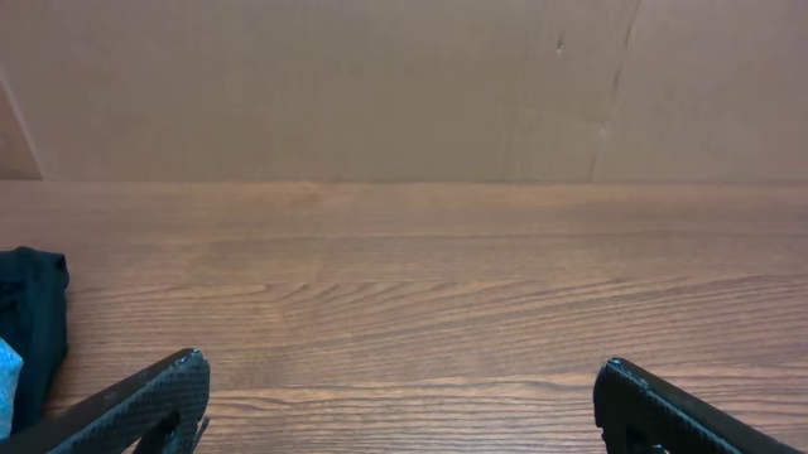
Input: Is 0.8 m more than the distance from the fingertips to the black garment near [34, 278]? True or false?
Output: True.
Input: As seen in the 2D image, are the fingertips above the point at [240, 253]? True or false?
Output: False.
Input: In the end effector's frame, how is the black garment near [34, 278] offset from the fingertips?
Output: 0.271 m left, 0.091 m down, 0.179 m forward.
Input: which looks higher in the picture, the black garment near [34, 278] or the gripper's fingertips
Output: The black garment near [34, 278].
